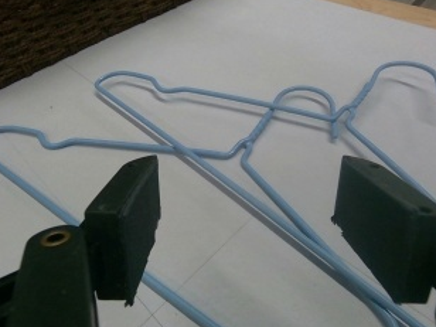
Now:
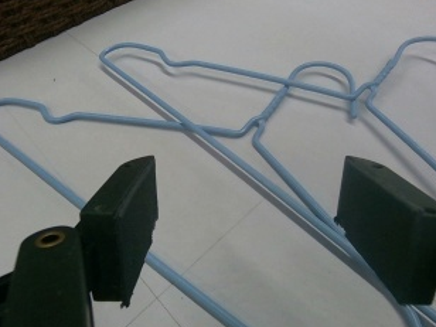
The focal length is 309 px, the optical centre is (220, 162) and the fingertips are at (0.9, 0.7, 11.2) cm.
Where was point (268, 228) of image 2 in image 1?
[256, 245]
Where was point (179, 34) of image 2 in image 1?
[170, 62]
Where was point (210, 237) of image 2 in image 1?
[201, 254]
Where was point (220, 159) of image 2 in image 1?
[210, 179]
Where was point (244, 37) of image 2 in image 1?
[231, 64]
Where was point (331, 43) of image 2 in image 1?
[313, 68]
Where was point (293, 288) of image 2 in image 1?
[281, 301]
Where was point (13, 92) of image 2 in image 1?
[11, 120]
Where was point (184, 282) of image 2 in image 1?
[178, 298]
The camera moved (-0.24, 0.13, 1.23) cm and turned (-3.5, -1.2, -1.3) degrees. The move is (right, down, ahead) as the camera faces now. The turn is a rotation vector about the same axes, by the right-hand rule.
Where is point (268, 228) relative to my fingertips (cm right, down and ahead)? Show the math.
Match in image 1: (256, 245)
Lens distortion: small
With the camera's turn undone = (256, 245) rotated by (3.5, 1.2, 1.3) degrees = (260, 226)
Shift in x = 260 - 268 = -8 px, too small to triangulate
Depth by eye ≈ 17.2 cm
Right of the camera = (x - centre x) × depth / focal length = (268 - 220) × 17.2 / 309 = 2.7 cm
Down from the camera = (y - centre y) × depth / focal length = (228 - 162) × 17.2 / 309 = 3.7 cm
From the fingertips = (right, down, depth) - fingertips = (2.7, 3.7, 17.2) - (0.9, 0.7, 11.2) = (1.8, 3.0, 6.0) cm
Is that point where the fingertips would close? no
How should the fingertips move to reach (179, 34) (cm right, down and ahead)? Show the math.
Match in image 1: (170, 62)
Lens distortion: small
With the camera's turn undone = (170, 62) rotated by (3.5, 1.2, 1.3) degrees = (178, 40)
Shift in y = 40 - 34 = 6 px, too small to triangulate
Depth by eye ≈ 30.5 cm
Right of the camera = (x - centre x) × depth / focal length = (179 - 220) × 30.5 / 309 = -4.0 cm
Down from the camera = (y - centre y) × depth / focal length = (34 - 162) × 30.5 / 309 = -12.6 cm
From the fingertips = (right, down, depth) - fingertips = (-4.0, -12.6, 30.5) - (0.9, 0.7, 11.2) = (-4.9, -13.3, 19.3) cm
Is that point where the fingertips would close? no
